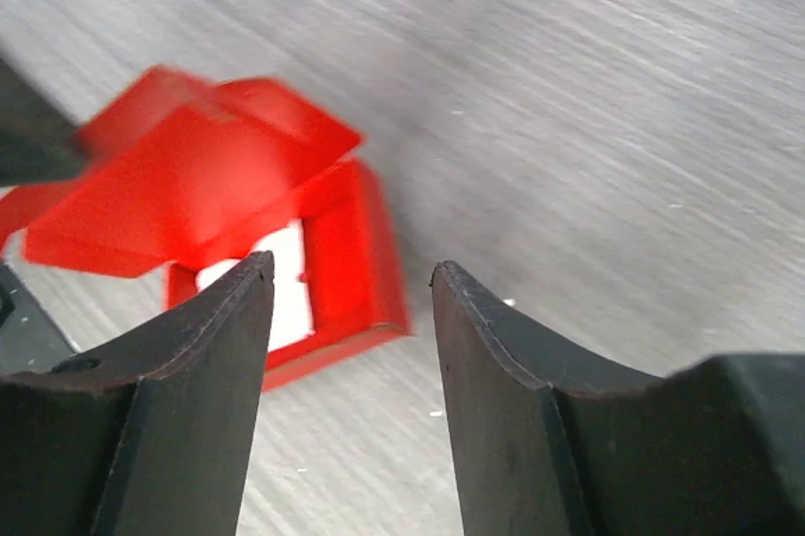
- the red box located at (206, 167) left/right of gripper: left
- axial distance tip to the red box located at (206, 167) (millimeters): 66
